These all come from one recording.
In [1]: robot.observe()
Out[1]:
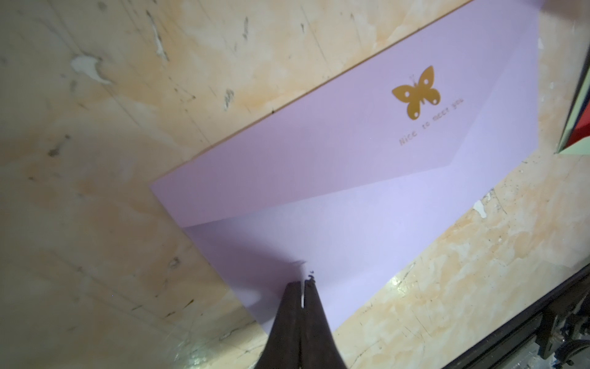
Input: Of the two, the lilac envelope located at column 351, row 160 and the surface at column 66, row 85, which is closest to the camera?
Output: the surface at column 66, row 85
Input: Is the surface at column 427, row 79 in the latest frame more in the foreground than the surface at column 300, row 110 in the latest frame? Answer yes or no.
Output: no
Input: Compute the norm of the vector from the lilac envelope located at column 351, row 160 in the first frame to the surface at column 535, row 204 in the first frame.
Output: 7.9 inches
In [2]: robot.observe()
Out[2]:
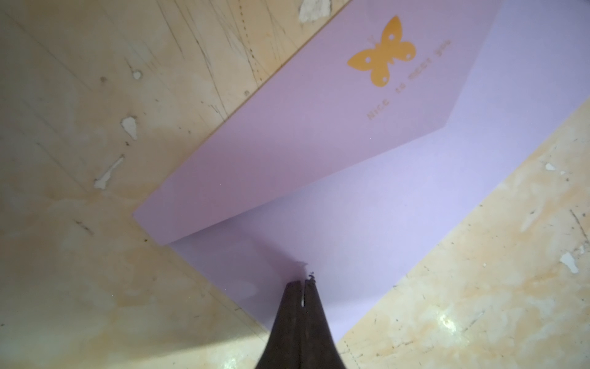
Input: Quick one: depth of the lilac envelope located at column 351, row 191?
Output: 3.6 inches
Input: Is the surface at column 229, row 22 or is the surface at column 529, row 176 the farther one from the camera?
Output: the surface at column 529, row 176
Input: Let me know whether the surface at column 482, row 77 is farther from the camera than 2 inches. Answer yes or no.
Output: yes
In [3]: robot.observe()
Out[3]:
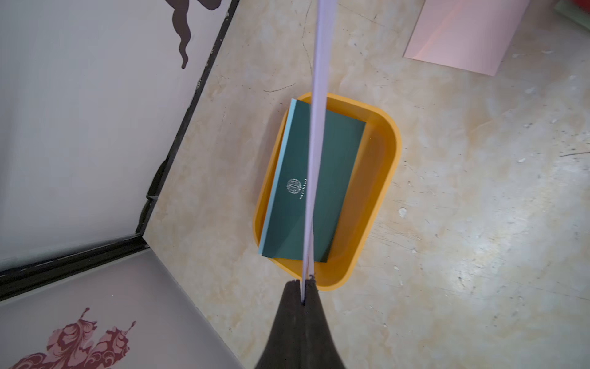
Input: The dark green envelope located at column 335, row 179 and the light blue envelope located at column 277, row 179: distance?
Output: 3.4 inches
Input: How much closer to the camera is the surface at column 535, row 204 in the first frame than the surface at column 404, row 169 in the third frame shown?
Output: 4.9 inches
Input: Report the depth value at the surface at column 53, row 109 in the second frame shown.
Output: 2.7 inches
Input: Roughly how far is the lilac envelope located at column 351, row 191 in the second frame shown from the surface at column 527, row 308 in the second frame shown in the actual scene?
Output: 5.7 inches
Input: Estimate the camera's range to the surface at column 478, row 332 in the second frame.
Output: 4.9 inches
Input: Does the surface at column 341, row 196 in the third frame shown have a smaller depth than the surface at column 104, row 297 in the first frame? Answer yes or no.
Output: no
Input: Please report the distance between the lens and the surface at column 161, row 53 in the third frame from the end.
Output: 2.4 inches
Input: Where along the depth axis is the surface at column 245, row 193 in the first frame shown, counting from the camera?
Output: 3.1 inches
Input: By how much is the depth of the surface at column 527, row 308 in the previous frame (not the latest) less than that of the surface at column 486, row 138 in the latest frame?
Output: 5.4 inches
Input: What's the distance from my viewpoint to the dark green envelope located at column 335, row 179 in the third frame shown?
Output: 12.2 inches
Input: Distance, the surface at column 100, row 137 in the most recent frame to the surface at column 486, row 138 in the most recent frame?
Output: 24.9 inches
